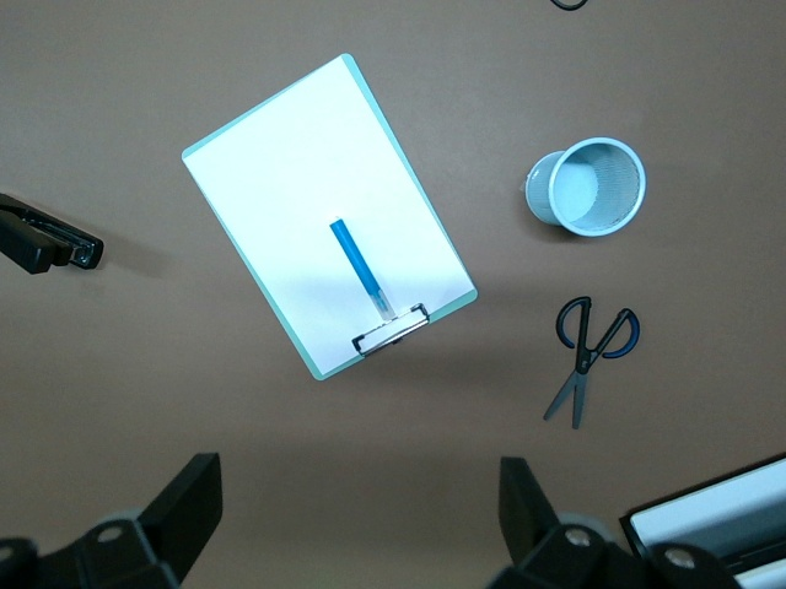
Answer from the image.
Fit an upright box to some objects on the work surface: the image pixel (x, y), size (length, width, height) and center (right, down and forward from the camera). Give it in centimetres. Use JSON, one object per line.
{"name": "light blue mesh cup", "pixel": [595, 187], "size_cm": [9.6, 9.0, 9.8], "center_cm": [18.8, -10.6, 48.5]}

